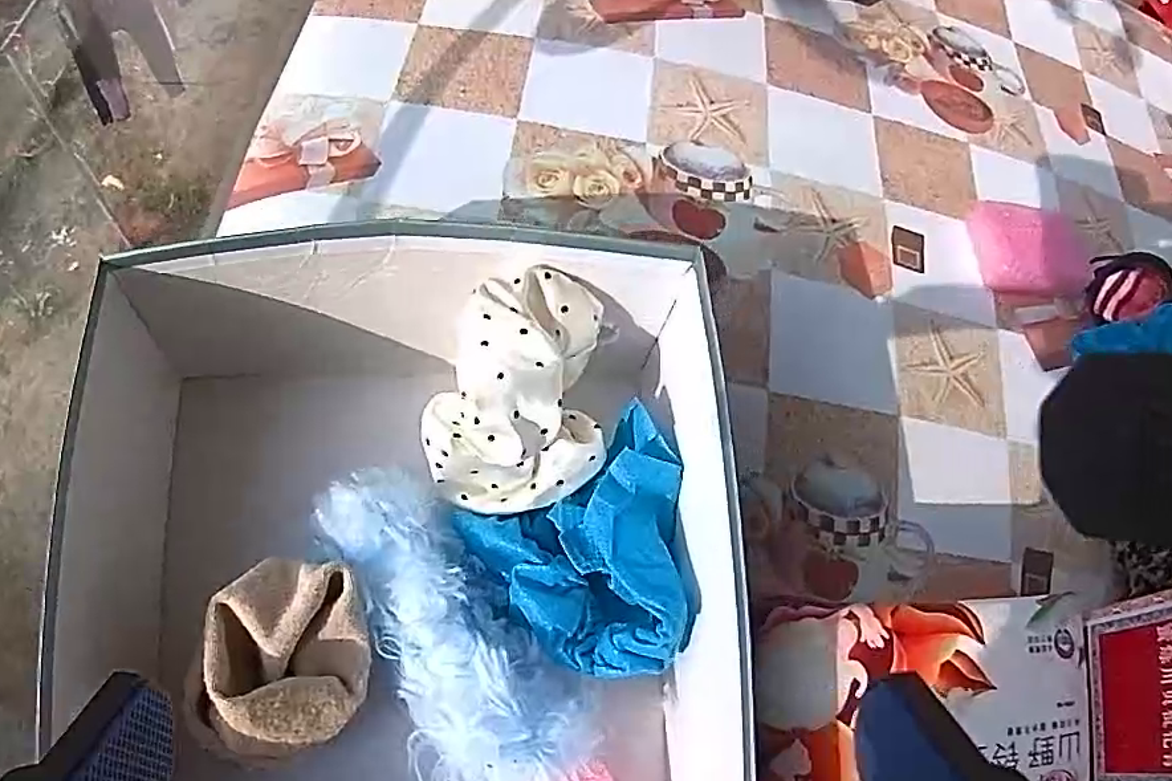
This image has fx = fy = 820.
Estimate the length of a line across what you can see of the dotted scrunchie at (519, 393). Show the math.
True span ≈ 8.4 cm
Edges: (510, 514), (515, 276)
Span in the image = √((515 − 510)² + (514 − 276)²) = 238 px
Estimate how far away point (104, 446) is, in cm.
24.8
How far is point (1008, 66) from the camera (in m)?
0.437
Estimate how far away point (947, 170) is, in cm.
40.0
